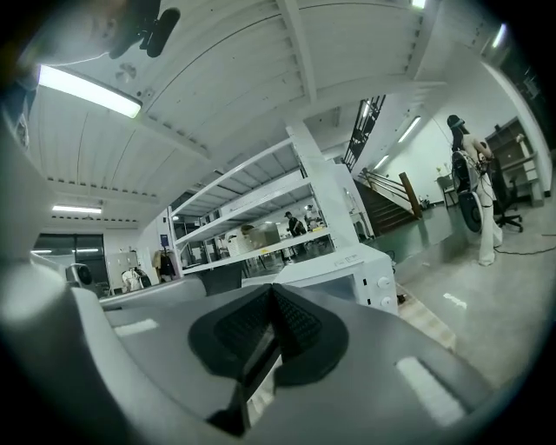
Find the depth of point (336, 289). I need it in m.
0.59 m
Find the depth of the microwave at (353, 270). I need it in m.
0.39 m
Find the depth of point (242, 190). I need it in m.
1.80 m
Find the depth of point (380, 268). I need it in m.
0.33 m
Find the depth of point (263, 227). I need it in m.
1.39 m
